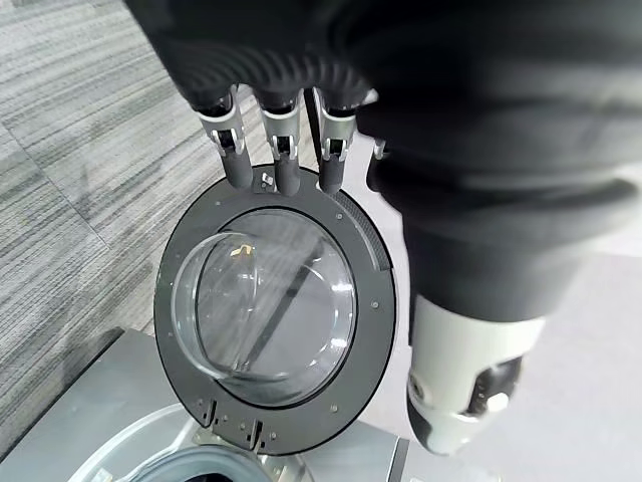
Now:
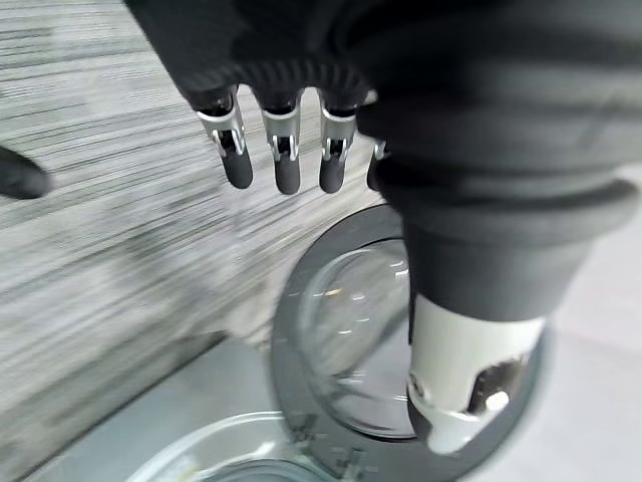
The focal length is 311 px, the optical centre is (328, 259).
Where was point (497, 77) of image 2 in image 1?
on the gripper
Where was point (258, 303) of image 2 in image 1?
[149, 288]
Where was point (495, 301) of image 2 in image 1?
on the gripper
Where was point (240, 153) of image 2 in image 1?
on the gripper
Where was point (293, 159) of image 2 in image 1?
on the gripper
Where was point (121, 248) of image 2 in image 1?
out of view
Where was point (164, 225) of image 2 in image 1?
out of view
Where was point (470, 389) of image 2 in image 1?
on the gripper
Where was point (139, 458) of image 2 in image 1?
out of view
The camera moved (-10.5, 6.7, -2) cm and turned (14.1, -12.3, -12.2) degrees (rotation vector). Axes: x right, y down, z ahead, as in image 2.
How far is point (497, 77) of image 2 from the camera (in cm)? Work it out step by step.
Match in image 1: it moves with the camera, so can't triangulate
Estimated depth ≈ 5.2 cm
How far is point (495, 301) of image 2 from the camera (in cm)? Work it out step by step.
Match in image 1: it moves with the camera, so can't triangulate
Estimated depth ≈ 7.3 cm
